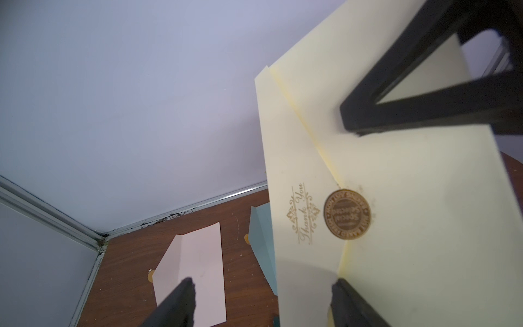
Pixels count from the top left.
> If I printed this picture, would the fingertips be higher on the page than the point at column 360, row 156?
No.
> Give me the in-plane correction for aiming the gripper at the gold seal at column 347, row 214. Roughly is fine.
Roughly 4cm to the right and 3cm up.
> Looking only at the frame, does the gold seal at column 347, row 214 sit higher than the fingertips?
Yes.
